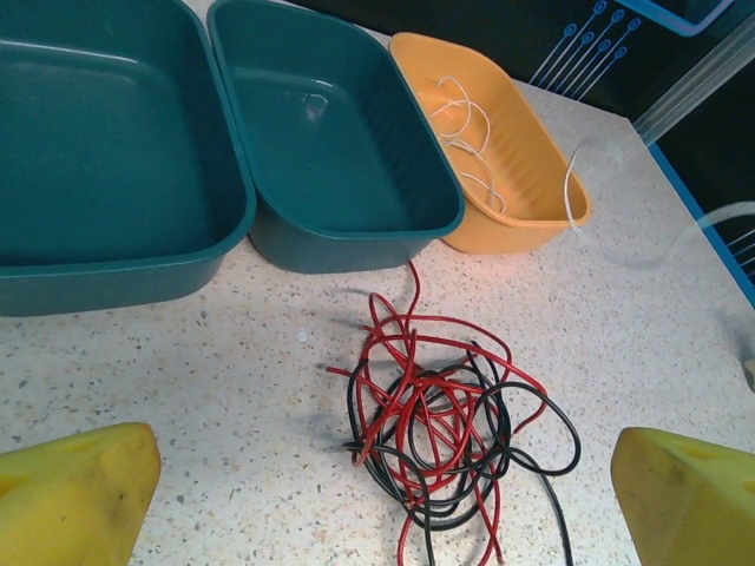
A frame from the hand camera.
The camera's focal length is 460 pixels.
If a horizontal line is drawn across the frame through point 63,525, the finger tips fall above it.
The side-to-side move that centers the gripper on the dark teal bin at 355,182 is 27 millimeters to the left.
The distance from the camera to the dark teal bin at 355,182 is 404 millimeters.
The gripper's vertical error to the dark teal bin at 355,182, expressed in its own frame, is 32 millimeters down.
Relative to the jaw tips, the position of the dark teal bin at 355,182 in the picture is higher.
